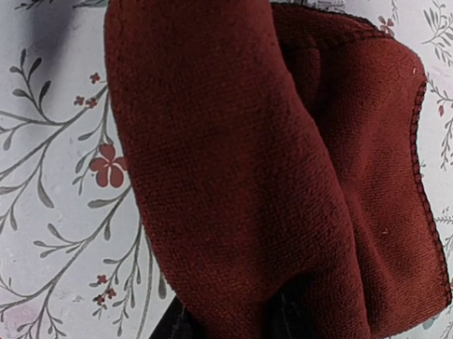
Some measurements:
Measured left/right from the fingertips, the towel located at (266, 115) sits 0.8cm right.
In end-effector coordinates, the vertical delta from the gripper's pointing axis to the towel located at (266, 115) is 6.2cm up.
Along the gripper's pointing direction, the towel located at (266, 115) lies ahead of the fingertips by 0.5cm.
